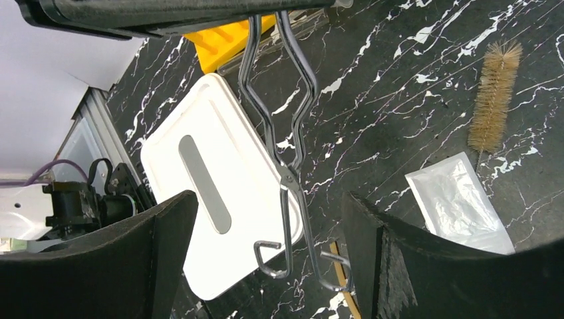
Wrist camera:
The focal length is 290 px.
The white packet at pixel (x=463, y=220) should sit in the middle of the final image. Adding canvas is not allowed, only trimming: which side, left or right?
Answer: left
To back away from the white packet at pixel (x=463, y=220), should the gripper move toward the left or right side of the image?
Answer: left
